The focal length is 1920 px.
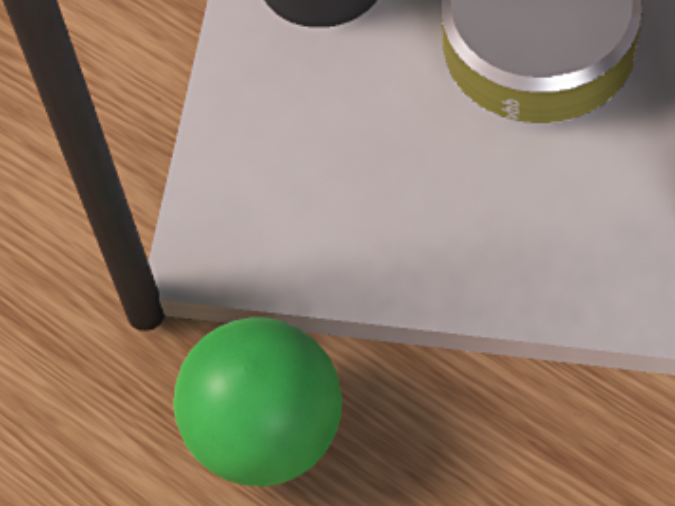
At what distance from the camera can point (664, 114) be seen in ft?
2.727

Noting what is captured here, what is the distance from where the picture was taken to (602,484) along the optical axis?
0.774 m

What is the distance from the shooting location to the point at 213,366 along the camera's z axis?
29.11 inches

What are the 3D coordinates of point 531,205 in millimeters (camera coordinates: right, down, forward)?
(82, -20, 816)

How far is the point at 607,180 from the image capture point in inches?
32.22

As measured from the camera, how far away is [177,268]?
0.814 meters

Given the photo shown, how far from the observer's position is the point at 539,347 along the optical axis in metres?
0.790

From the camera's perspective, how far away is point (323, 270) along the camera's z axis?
80.9 centimetres

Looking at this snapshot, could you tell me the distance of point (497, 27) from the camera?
32.13 inches

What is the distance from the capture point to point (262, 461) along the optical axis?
73.9 cm

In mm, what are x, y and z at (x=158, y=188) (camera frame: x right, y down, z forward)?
(-79, -29, 851)
